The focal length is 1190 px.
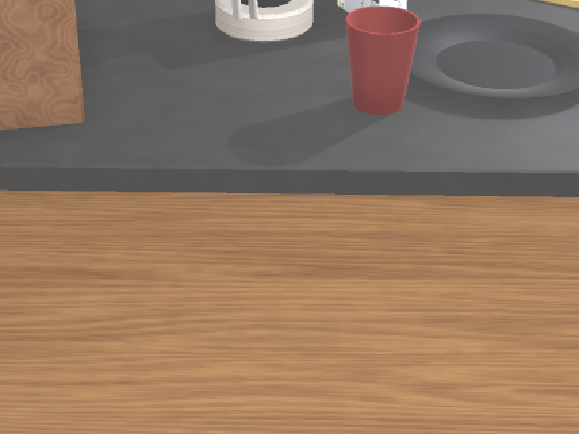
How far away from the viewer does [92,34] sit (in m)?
1.430

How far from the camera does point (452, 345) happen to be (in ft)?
6.246

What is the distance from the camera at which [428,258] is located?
83.20 inches

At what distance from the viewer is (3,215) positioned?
2215mm

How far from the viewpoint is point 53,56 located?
119.0 cm

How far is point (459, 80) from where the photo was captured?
1.323m

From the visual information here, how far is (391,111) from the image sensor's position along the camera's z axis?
4.132 feet

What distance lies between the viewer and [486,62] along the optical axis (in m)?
1.363
